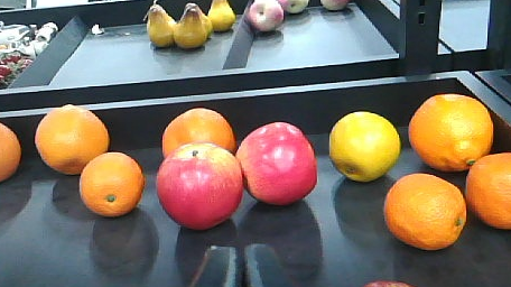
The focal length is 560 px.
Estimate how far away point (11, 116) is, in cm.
80.3
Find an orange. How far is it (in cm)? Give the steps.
Position in the image: (505, 183)
Endpoints: (506, 153), (506, 229)
Size in pixels = 229 - 153 = 76 px
True size ≈ 7.4 cm
Distance = focal length · true size / size in pixels = 560 · 7.4 / 76 = 54.5 cm
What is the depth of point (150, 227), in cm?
63.0
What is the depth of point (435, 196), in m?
0.51
